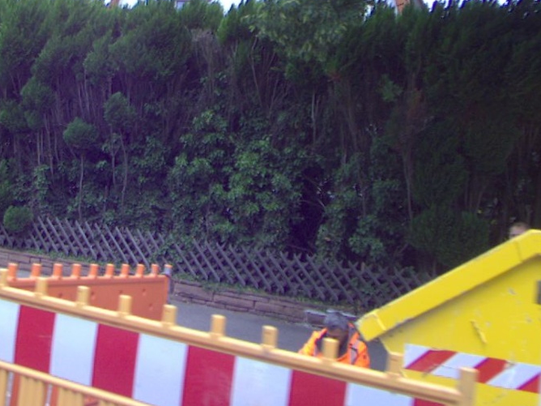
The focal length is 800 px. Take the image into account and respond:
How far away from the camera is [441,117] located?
35.8 feet

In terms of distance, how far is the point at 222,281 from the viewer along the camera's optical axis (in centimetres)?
1215

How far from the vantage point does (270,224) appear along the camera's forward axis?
1213 centimetres

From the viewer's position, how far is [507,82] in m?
10.5

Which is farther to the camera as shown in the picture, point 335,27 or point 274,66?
point 274,66

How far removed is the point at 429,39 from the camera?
10.8m

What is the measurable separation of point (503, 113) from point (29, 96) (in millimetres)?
6964

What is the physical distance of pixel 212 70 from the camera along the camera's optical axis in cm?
1232

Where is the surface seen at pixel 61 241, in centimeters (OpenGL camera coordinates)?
(-345, -63, -1300)

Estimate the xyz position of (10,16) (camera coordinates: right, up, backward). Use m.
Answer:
(-4.27, 2.99, -12.65)

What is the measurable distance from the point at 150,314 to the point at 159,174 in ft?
25.4

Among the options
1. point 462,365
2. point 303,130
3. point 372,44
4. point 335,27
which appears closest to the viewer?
point 462,365

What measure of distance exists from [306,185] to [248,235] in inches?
51.4

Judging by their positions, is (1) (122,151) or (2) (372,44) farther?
(1) (122,151)

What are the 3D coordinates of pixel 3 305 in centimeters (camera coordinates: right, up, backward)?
(-332, -124, -961)

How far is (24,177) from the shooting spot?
13459 mm

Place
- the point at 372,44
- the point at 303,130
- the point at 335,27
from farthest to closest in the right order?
the point at 303,130, the point at 372,44, the point at 335,27

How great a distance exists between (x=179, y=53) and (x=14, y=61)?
2.76 meters

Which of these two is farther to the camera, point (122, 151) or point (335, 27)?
point (122, 151)

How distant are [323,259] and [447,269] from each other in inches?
64.3

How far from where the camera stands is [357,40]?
10910mm

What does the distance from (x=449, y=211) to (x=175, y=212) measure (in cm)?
408

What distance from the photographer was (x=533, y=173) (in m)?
11.7
